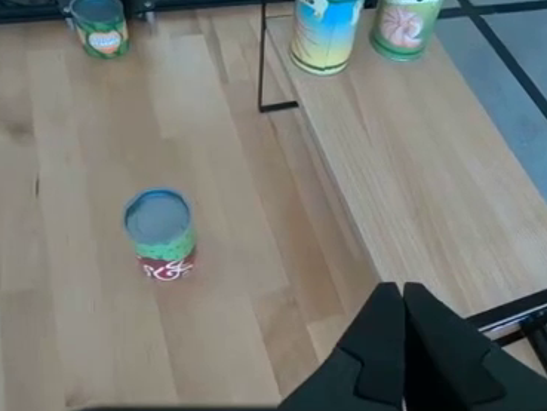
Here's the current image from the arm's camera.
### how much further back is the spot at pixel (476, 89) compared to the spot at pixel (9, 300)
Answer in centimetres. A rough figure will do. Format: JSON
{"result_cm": 150}

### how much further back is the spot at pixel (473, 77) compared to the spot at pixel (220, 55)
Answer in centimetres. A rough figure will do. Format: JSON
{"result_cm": 133}

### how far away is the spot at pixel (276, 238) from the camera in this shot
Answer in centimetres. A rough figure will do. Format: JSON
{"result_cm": 57}

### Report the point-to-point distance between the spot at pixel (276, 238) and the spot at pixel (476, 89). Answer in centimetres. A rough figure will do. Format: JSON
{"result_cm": 178}

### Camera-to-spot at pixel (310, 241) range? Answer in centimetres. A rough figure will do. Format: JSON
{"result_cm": 57}

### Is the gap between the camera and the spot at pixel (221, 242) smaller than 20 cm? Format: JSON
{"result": false}

